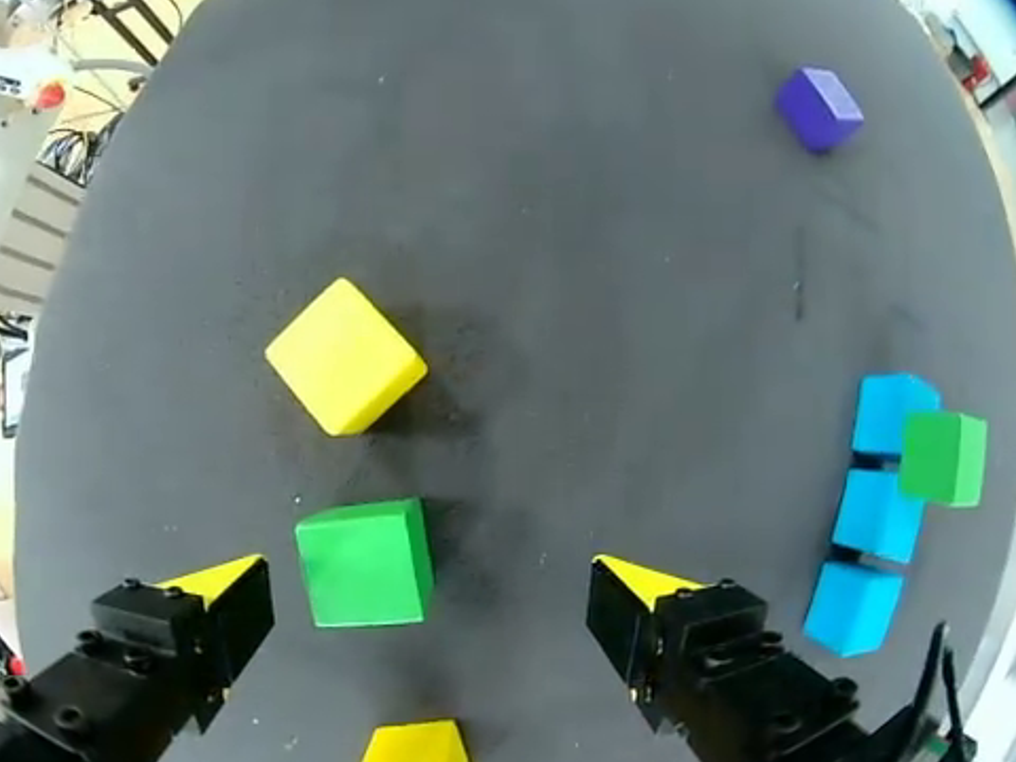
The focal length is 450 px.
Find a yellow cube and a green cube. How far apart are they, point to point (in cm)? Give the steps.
Yellow cube: pixel (339, 356), depth ≈ 10.7 cm
Green cube: pixel (363, 553), depth ≈ 10.4 cm
Difference in the image plane ≈ 4.8 cm
Depth difference = 10.7 − 10.4 = 0.3 cm
Straight-line distance = √(difference in the image plane² + depth difference²) = √(4.8² + 0.3²) = 4.8 cm
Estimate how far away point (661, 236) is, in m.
0.13
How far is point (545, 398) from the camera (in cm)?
13.3
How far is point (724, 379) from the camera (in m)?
0.13
